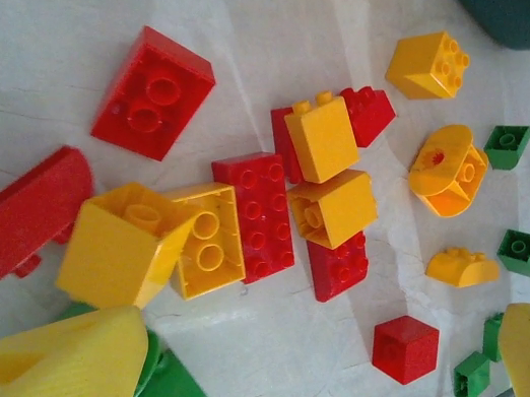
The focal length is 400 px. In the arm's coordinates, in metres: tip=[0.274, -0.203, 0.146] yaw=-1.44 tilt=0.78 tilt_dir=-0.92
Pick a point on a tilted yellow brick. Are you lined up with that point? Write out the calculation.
Tilted yellow brick: pixel (122, 250)
Spot straight below the gripper: (178, 247)
Gap right in the picture: about -0.022 m
Gap up in the picture: about 0.004 m
Picture right, in the arm's axes = (cos(yaw), sin(yaw)) = (cos(-1.44), sin(-1.44)) = (0.130, -0.991)
Picture up, in the arm's axes = (-sin(yaw), cos(yaw)) = (0.991, 0.130)
Move = gap right * picture right + gap up * picture up = -0.022 * (0.130, -0.991) + 0.004 * (0.991, 0.130) = (0.001, 0.022) m
New position = tip + move = (0.274, -0.203) + (0.001, 0.022) = (0.275, -0.181) m
Length of the move = sqrt(0.001^2 + 0.022^2) = 0.022 m
Lined up (within 0.02 m)? 0.022 >= 0.02, so no
